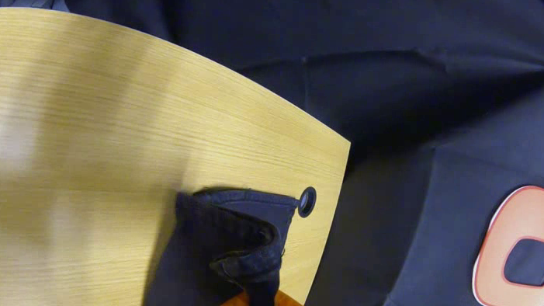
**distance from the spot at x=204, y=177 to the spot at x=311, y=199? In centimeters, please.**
Estimated: 24.2 centimeters.

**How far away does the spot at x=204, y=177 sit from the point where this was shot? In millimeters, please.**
Maybe 238 millimeters.

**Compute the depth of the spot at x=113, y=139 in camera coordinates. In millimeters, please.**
It's about 161 millimeters away.

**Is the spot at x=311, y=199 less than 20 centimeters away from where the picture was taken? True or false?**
False.

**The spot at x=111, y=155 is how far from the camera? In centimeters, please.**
The spot at x=111, y=155 sits about 16.1 centimeters away.

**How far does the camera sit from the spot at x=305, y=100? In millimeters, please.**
Maybe 644 millimeters.

